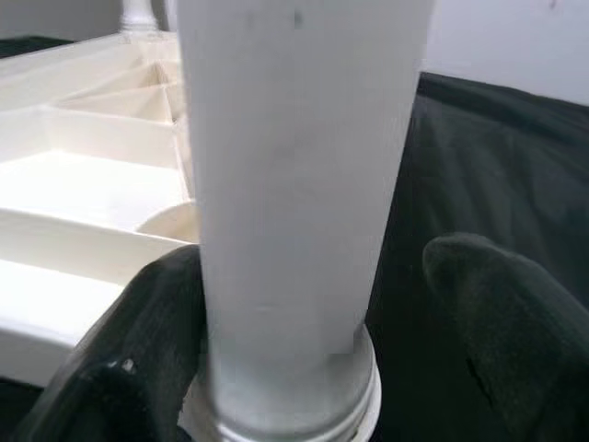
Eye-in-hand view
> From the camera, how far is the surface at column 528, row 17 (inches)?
That's 16.3 inches.
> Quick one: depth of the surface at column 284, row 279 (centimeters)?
Close to 6.2 centimeters.
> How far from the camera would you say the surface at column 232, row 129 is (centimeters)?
I'd estimate 5.4 centimeters.
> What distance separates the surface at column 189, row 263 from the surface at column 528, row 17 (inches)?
Around 19.6 inches, point to point.
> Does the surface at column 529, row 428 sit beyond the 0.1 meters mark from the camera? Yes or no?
No
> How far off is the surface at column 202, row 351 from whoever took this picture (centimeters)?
Around 8.0 centimeters.
